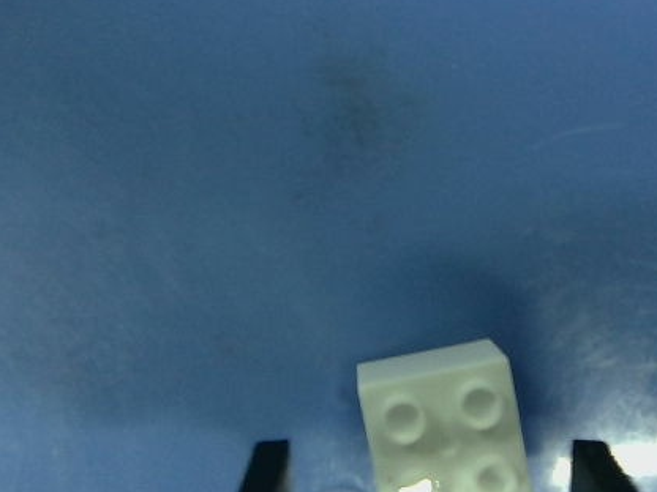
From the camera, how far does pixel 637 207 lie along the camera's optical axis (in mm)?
169

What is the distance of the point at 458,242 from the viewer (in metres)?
0.171

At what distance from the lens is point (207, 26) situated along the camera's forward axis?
6.69 inches

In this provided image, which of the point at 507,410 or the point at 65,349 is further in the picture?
the point at 65,349

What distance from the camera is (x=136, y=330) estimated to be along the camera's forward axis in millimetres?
177

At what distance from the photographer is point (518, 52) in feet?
0.549

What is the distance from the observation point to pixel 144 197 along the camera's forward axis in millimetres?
174

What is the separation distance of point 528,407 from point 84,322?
4.21 inches

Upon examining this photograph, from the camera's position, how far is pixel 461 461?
15.6 centimetres

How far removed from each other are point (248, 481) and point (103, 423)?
5.5cm

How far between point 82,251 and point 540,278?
108 millimetres

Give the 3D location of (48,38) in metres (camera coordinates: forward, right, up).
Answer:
(0.172, -0.065, 0.048)

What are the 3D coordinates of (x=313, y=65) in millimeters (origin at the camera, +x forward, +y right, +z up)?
(170, -4, 42)

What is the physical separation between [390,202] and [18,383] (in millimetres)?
97

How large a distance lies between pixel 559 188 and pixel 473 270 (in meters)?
0.028

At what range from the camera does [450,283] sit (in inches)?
6.79

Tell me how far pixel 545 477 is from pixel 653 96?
0.311 feet

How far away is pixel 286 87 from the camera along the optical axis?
0.170 metres

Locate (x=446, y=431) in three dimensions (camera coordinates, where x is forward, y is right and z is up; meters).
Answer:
(0.156, 0.025, -0.039)
